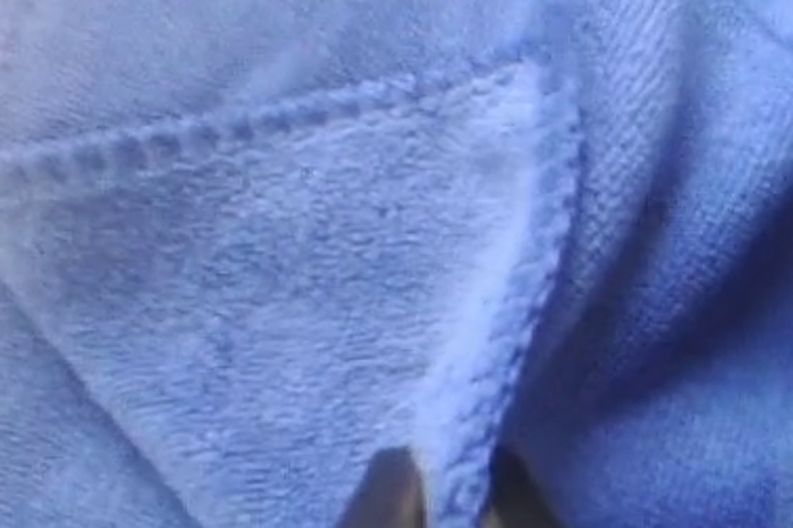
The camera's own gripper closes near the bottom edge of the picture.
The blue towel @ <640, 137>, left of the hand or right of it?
right
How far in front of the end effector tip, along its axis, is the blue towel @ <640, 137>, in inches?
0.6
